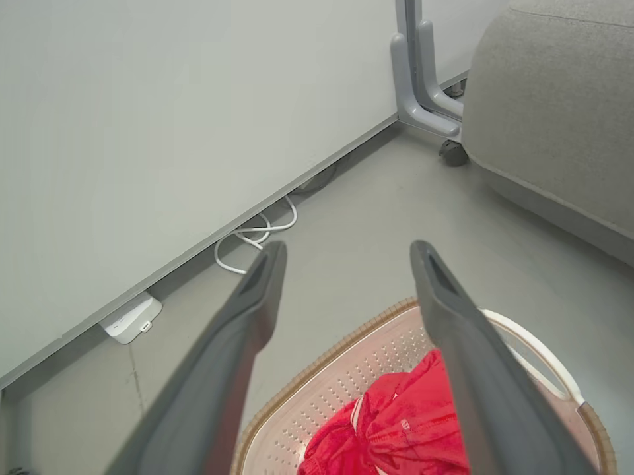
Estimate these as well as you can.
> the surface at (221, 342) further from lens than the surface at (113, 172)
no
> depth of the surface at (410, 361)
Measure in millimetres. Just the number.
415
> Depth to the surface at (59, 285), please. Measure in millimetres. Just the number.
538
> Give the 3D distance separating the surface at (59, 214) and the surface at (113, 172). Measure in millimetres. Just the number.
93
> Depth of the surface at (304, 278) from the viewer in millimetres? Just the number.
609
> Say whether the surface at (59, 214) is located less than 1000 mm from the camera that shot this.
yes
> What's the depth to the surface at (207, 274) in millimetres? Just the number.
689
